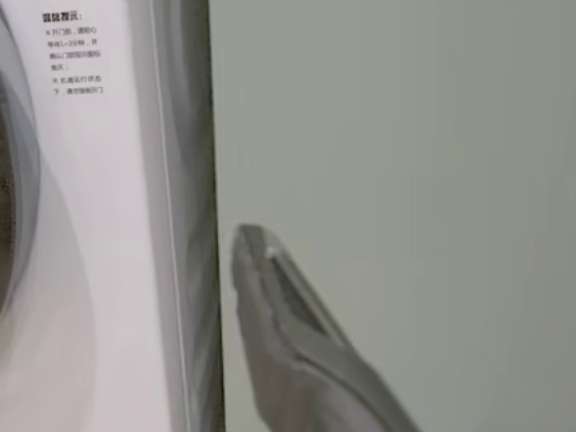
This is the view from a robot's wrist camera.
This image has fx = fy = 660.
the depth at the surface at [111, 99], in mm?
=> Roughly 347 mm
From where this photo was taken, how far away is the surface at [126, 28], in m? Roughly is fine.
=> Roughly 0.33 m
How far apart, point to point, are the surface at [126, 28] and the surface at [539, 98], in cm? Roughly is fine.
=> Roughly 21 cm
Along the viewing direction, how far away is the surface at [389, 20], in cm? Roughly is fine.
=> Roughly 34 cm
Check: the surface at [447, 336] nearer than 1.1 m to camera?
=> Yes
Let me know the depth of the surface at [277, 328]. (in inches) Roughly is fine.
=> Roughly 3 in
